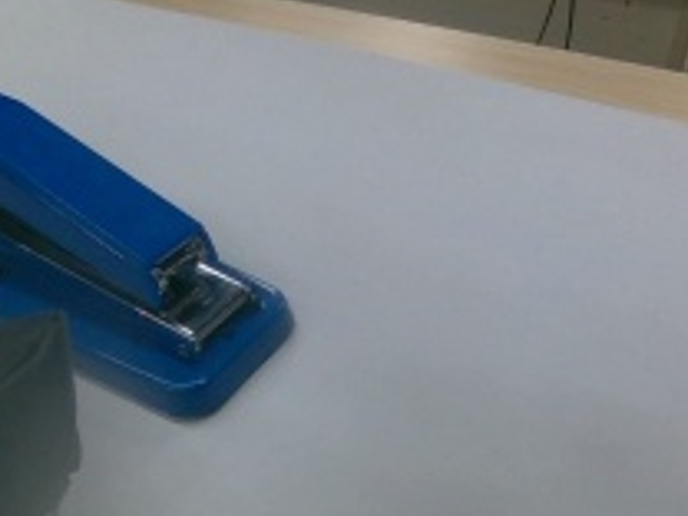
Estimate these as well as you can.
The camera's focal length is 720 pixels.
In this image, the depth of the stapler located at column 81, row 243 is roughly 19.2 cm.
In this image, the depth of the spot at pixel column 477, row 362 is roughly 20.2 cm.
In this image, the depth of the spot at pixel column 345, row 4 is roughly 155.9 cm.
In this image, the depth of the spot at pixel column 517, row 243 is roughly 24.4 cm.
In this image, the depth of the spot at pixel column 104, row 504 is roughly 16.8 cm.
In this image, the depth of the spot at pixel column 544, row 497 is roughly 16.7 cm.
